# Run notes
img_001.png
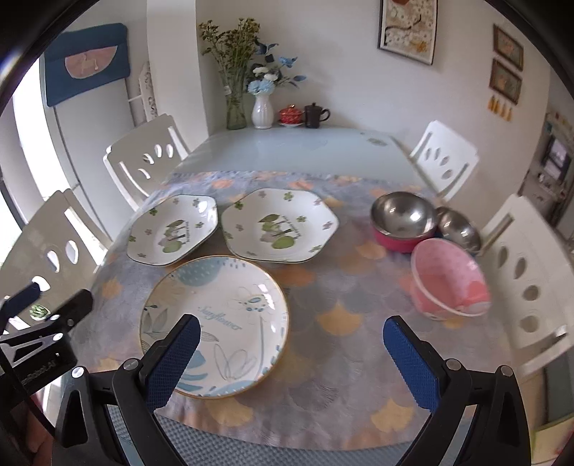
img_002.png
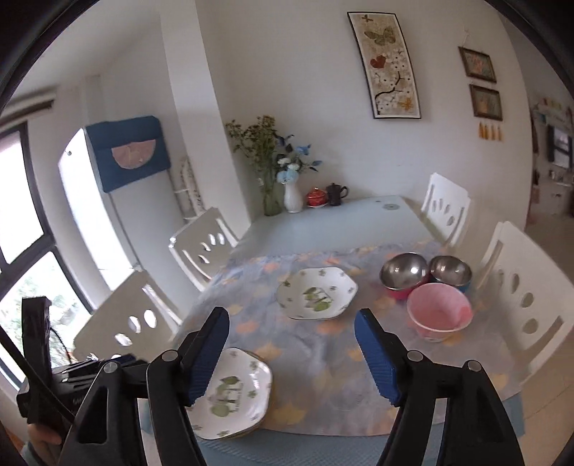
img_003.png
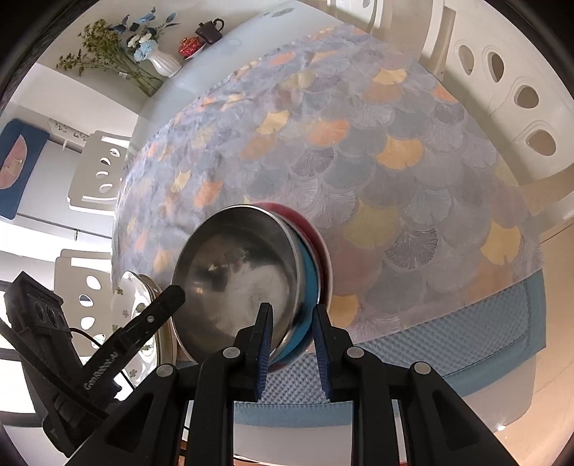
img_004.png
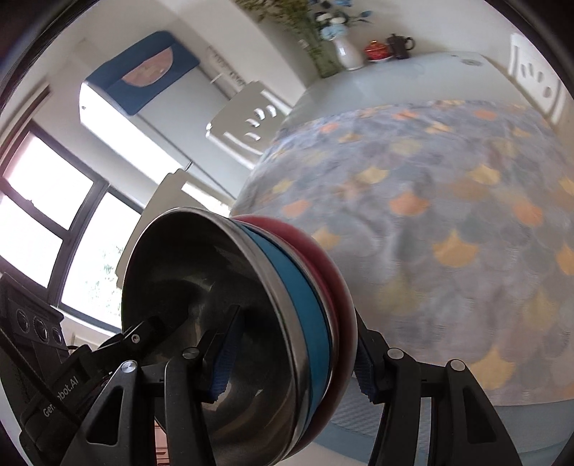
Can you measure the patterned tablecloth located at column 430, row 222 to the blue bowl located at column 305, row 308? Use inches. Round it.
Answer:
Just about 10 inches.
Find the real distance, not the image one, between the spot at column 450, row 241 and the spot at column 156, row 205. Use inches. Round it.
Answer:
Around 25 inches.
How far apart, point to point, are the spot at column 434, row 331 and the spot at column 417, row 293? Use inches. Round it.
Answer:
~2 inches
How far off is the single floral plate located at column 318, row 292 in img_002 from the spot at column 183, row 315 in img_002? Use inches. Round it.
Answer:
Roughly 18 inches.
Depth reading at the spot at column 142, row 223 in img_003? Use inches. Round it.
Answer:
The camera is 15 inches from the spot at column 142, row 223 in img_003.
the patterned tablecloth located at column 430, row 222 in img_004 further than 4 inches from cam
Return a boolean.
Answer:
True
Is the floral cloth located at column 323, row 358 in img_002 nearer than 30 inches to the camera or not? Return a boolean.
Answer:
True
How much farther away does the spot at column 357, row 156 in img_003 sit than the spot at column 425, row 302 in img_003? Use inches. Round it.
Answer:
Just about 2 inches.
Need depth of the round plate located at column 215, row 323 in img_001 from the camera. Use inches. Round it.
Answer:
I'd say 11 inches.
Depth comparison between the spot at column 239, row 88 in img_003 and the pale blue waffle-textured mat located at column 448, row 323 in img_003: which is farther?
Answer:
The spot at column 239, row 88 in img_003 sits farther back.
